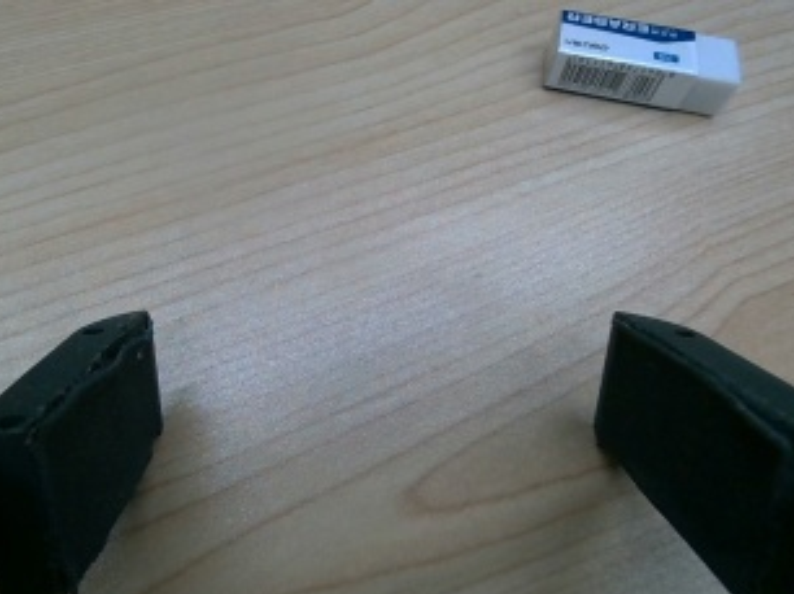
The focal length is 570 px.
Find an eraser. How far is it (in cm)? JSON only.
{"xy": [639, 60], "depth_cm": 13.4}
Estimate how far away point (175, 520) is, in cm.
9.5
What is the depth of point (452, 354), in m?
0.110
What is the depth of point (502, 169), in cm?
13.3
